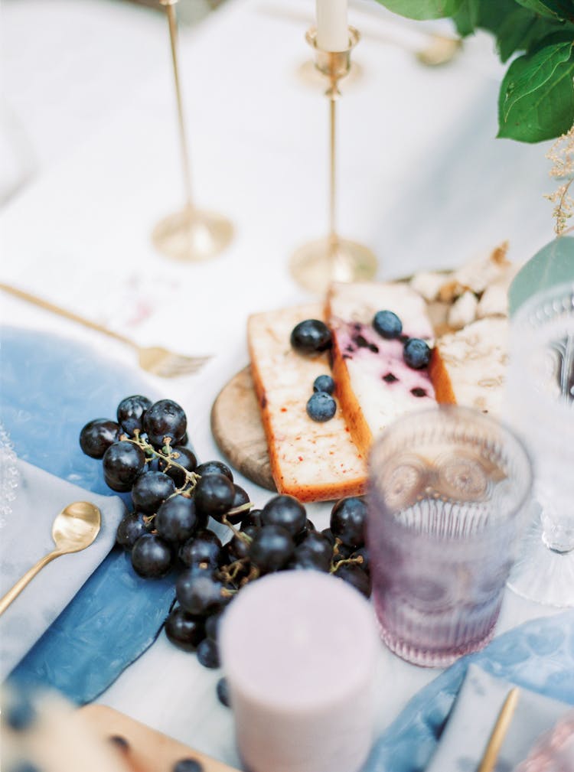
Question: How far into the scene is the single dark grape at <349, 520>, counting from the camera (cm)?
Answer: The single dark grape at <349, 520> sits about 64.2 centimetres away.

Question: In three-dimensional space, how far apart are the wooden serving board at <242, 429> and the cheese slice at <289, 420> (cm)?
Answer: Around 2.9 centimetres.

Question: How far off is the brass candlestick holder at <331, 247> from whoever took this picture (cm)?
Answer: Approximately 87.0 centimetres.

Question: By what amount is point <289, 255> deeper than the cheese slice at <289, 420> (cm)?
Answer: 16.0 centimetres behind.

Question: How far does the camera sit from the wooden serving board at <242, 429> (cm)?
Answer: 74.4 centimetres from the camera.

